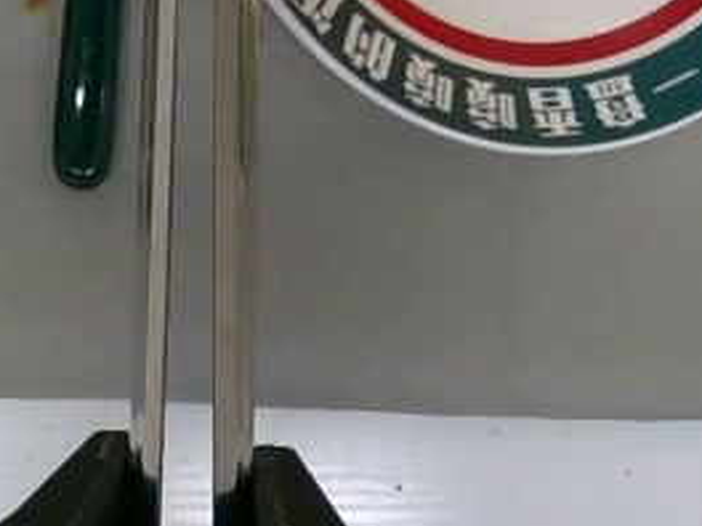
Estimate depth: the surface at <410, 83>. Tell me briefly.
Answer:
Approximately 25.8 centimetres.
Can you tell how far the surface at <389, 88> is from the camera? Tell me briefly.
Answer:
Somewhere near 25.3 centimetres.
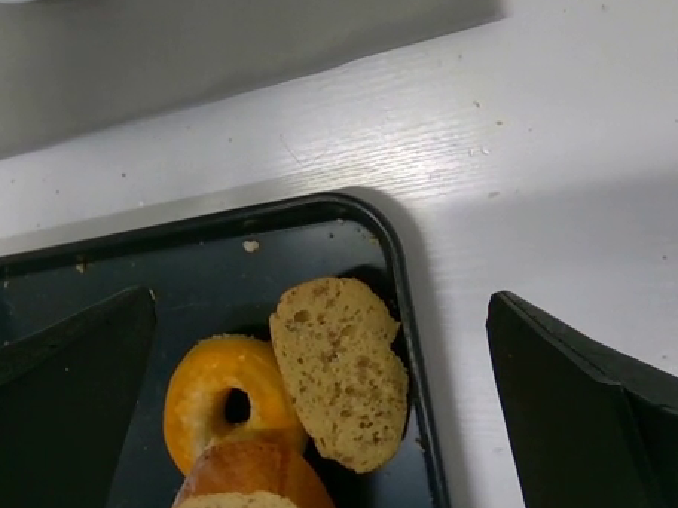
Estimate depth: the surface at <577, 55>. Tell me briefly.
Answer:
Approximately 25.5 centimetres.
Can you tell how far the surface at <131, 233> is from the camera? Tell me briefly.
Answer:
Somewhere near 34.6 centimetres.
